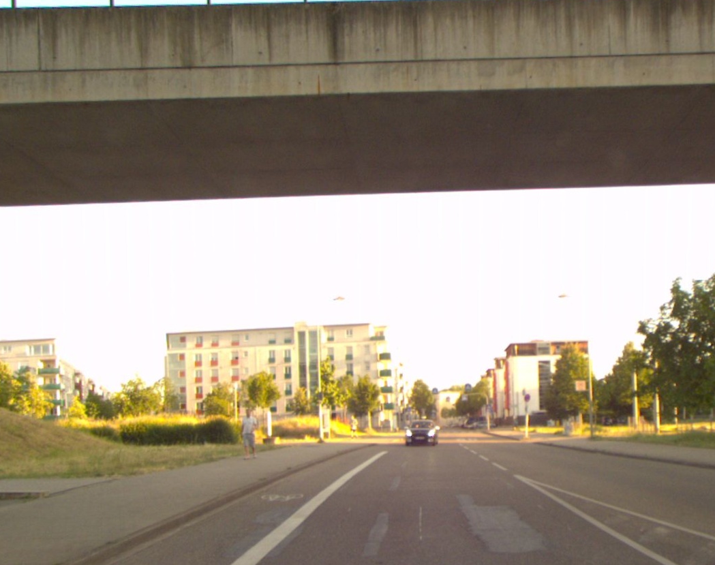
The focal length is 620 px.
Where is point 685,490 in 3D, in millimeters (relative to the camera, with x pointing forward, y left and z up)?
(11661, -6861, -4221)

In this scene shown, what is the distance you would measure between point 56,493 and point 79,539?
570cm

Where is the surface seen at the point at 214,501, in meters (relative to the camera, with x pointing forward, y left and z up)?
(11.21, 2.60, -4.02)

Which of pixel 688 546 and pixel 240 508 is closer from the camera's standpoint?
pixel 688 546

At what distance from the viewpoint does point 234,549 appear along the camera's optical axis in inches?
299

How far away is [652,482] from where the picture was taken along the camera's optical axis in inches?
517

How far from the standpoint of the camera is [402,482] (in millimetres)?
14361

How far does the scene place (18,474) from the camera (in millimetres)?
17043

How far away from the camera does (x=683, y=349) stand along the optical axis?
2676 centimetres

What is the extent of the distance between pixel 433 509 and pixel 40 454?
19292 millimetres

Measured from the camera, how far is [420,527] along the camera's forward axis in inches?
339

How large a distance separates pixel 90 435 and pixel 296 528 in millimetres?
26559

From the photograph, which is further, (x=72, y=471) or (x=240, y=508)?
(x=72, y=471)

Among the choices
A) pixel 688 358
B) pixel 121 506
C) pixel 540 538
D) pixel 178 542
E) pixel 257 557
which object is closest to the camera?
pixel 257 557

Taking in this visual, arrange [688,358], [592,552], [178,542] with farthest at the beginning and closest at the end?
[688,358]
[178,542]
[592,552]

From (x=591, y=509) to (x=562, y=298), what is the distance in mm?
28039

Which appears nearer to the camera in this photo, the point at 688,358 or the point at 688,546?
the point at 688,546

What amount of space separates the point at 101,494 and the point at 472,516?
7827 millimetres

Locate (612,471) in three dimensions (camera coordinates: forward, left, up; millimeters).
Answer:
(15927, -7146, -5153)

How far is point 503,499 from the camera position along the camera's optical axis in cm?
1090

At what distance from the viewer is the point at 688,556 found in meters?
6.13

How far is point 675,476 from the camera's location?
1451 centimetres

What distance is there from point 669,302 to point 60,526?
1013 inches
